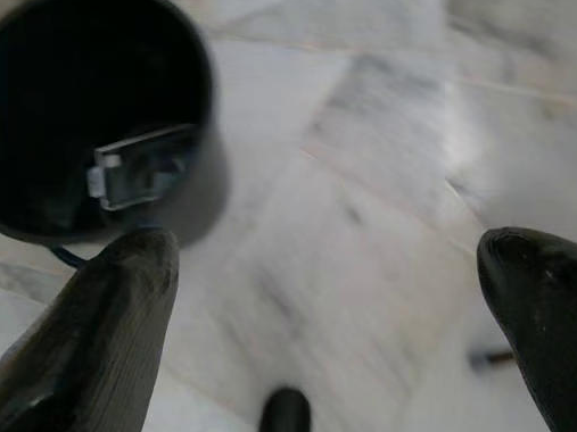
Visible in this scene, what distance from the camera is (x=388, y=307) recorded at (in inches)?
25.07

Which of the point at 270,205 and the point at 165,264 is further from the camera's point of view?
the point at 270,205

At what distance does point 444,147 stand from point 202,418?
1.687ft

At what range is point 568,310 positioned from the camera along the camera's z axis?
0.073 meters

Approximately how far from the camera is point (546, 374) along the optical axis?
8.2cm

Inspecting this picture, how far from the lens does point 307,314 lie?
0.640 metres

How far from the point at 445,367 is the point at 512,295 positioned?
579mm

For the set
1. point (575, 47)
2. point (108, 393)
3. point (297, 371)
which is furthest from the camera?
point (575, 47)

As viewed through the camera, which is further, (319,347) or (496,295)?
(319,347)

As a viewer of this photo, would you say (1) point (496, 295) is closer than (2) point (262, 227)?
Yes

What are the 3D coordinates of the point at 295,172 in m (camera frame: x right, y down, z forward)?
(0.009, -0.064, 0.685)

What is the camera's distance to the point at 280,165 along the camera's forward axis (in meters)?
0.689

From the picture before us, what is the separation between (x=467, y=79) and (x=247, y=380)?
1.830 feet

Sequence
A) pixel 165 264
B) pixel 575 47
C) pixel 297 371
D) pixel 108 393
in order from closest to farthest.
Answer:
pixel 108 393
pixel 165 264
pixel 297 371
pixel 575 47

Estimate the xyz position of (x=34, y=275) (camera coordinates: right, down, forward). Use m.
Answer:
(-0.373, 0.088, 0.661)

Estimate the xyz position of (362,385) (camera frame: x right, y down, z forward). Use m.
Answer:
(0.096, 0.223, 0.618)

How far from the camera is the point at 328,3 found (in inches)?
29.84

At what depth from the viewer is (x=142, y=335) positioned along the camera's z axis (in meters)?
0.077

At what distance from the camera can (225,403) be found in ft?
2.041

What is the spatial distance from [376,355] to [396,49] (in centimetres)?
46.3

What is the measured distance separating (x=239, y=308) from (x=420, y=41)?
0.501 m

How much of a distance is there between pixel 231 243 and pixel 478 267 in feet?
1.880

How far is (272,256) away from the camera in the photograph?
0.658m
